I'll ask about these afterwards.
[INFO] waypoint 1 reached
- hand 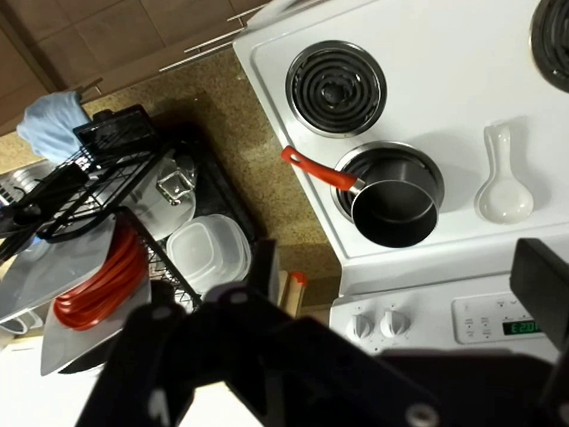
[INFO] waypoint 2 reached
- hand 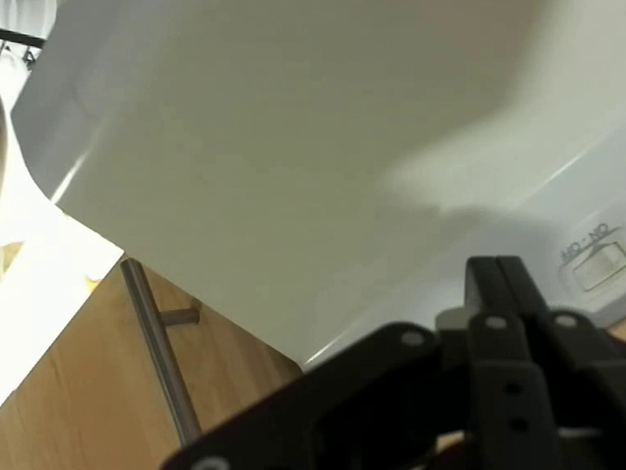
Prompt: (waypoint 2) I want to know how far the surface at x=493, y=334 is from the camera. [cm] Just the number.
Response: 12.0

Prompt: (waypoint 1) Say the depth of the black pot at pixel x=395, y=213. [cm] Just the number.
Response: 88.4

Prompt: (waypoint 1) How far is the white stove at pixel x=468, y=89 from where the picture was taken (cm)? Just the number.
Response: 71.8

